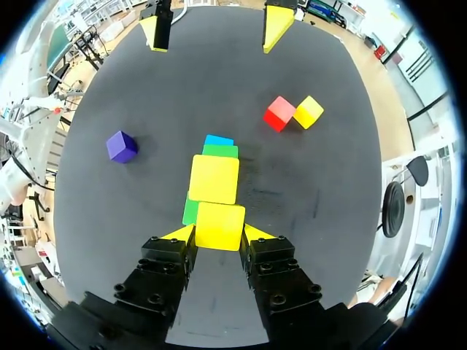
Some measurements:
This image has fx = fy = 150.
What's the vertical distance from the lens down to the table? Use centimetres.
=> 18.5 centimetres
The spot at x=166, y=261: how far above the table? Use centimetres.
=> 11.4 centimetres
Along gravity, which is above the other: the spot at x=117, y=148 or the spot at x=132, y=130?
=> the spot at x=117, y=148
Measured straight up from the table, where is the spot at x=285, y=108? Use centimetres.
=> 2.8 centimetres
